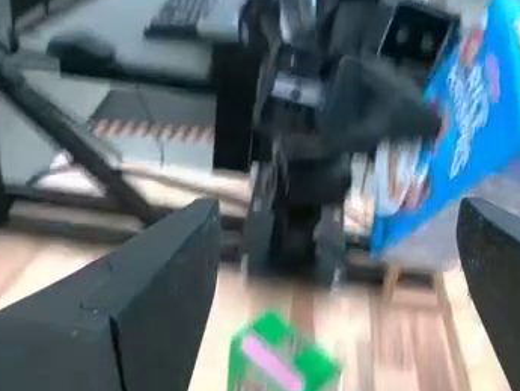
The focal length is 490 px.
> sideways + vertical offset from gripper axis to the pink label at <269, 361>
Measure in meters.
left by 0.031 m, down by 0.213 m
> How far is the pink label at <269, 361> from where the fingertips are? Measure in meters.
0.274 m
